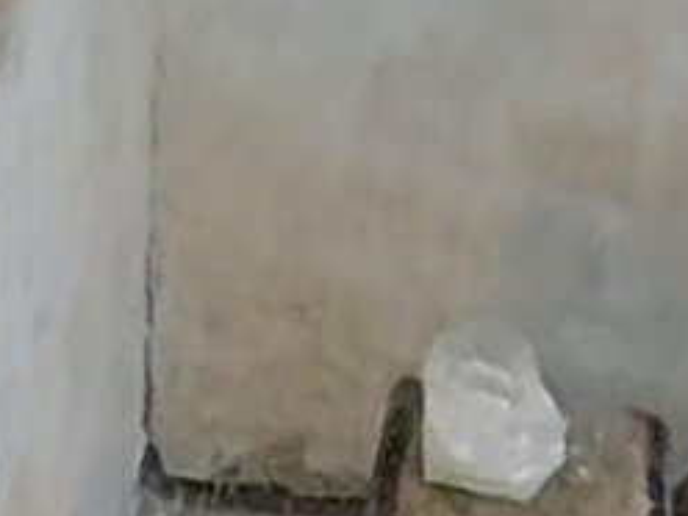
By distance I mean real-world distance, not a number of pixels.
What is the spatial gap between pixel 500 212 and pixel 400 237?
11.7cm

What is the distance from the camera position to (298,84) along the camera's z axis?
1652mm

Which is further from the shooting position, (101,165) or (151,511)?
(151,511)

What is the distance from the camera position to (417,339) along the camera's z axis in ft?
6.033

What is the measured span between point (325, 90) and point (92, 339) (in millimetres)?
385

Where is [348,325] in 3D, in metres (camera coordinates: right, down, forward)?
(0.005, 0.077, 1.838)

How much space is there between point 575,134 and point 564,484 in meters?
0.379

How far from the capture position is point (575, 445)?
4.880 ft

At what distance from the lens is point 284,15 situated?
5.268 ft

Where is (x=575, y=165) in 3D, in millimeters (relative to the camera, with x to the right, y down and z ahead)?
(243, -98, 1688)

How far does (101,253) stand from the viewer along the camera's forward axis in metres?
1.721

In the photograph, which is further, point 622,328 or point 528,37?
point 622,328

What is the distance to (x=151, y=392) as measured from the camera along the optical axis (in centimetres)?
186.7

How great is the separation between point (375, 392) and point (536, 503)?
0.418m

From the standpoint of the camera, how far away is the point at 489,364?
5.180 ft

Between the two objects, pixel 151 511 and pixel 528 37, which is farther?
pixel 151 511

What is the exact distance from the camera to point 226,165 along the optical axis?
1713 millimetres

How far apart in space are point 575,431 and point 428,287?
0.357 metres

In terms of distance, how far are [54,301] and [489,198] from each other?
52.4 centimetres

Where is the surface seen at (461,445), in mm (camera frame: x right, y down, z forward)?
(108, 171, 1483)

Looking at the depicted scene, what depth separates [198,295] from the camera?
1812 mm
